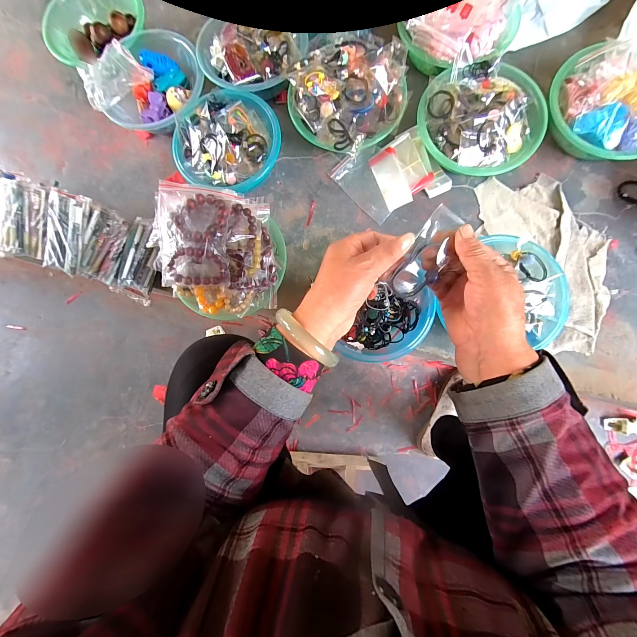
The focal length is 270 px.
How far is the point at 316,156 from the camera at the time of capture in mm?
623

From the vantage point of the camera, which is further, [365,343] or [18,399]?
[18,399]

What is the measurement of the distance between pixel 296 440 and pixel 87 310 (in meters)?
0.74

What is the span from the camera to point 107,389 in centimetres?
81.0

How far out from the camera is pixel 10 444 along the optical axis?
80.4 cm

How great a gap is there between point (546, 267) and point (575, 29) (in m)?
0.61

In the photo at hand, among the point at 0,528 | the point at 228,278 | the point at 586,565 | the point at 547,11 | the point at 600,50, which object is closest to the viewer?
the point at 586,565

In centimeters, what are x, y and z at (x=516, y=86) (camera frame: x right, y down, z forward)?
(38.1, -44.7, 52.5)

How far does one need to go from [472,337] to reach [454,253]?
8.2cm

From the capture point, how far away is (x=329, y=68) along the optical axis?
53.8cm

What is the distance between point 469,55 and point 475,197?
0.865ft

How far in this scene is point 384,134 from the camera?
1.790 ft

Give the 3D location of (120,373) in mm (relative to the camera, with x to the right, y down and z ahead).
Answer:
(-580, 161, 799)

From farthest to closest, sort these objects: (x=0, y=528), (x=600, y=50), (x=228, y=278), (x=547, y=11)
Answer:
(x=0, y=528)
(x=547, y=11)
(x=600, y=50)
(x=228, y=278)

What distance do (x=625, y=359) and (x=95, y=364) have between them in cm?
129.8

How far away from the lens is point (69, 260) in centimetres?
55.1

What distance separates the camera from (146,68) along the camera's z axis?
1.991 ft

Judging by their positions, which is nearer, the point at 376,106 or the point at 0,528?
the point at 376,106

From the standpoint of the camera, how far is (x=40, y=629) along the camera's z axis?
0.13 metres

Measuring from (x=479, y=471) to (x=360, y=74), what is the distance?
0.67 m

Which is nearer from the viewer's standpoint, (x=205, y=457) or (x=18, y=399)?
(x=205, y=457)

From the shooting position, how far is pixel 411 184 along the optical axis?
1.876ft

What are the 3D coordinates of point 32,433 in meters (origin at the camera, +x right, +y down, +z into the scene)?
(-0.841, 0.338, 0.802)
